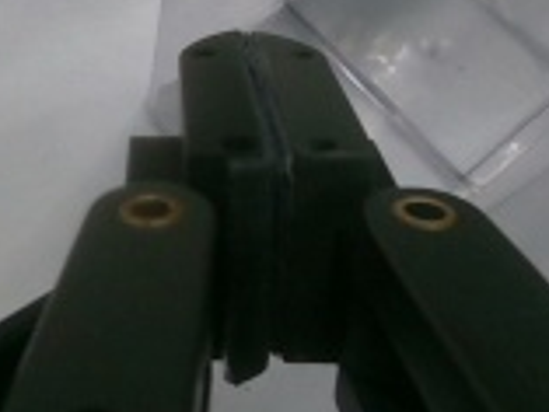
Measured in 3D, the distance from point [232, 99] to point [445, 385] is 5 centimetres.
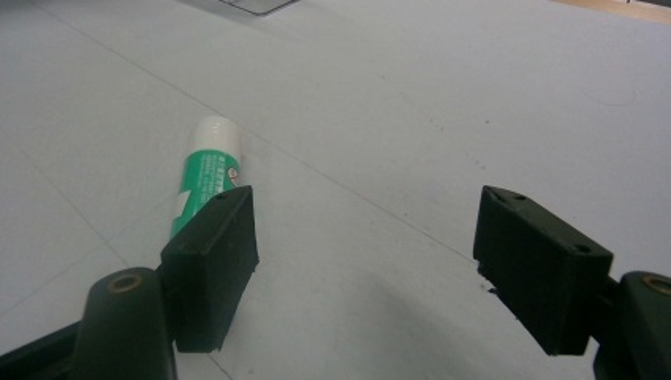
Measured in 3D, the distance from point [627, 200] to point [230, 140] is 20 centimetres.
